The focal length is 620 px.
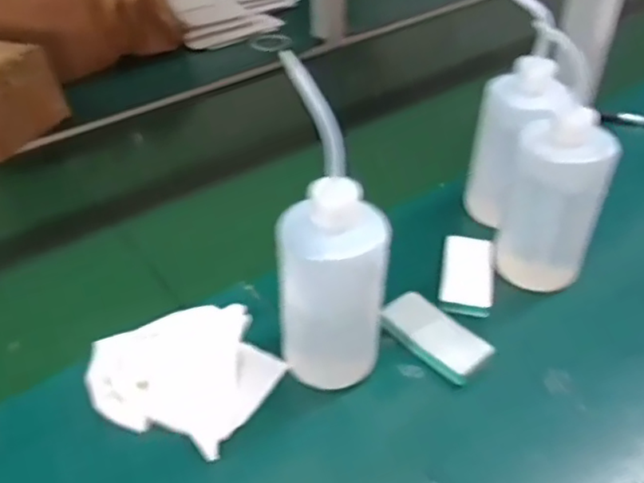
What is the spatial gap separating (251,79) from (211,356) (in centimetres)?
66.3

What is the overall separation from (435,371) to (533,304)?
0.12 metres

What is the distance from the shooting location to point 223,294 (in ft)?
1.89

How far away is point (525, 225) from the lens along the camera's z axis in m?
0.55

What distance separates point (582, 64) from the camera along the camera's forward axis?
0.47 meters

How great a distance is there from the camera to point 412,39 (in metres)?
1.42

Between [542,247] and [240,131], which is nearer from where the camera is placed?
[542,247]

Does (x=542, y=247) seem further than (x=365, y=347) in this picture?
Yes

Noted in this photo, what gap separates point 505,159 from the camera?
0.56 m

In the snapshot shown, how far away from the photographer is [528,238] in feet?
1.81

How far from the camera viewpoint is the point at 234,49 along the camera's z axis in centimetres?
102.3

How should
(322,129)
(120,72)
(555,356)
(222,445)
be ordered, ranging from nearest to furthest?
1. (322,129)
2. (222,445)
3. (555,356)
4. (120,72)

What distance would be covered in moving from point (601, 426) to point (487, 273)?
16.2 centimetres

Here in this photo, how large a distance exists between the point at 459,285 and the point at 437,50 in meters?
0.97

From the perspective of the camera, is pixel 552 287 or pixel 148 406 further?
pixel 552 287

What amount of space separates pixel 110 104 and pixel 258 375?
676 mm

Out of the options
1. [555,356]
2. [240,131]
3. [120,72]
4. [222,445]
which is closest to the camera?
[222,445]

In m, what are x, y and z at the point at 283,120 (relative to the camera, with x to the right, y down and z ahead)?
(-0.069, -0.214, 1.098)

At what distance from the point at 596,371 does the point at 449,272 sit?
143 mm

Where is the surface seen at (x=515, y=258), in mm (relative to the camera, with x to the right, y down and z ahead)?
(177, 16, 585)

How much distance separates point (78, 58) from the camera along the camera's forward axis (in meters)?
0.92

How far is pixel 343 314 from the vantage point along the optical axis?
18.30 inches

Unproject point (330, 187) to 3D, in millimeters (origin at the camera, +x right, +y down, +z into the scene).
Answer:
(5, -36, 412)
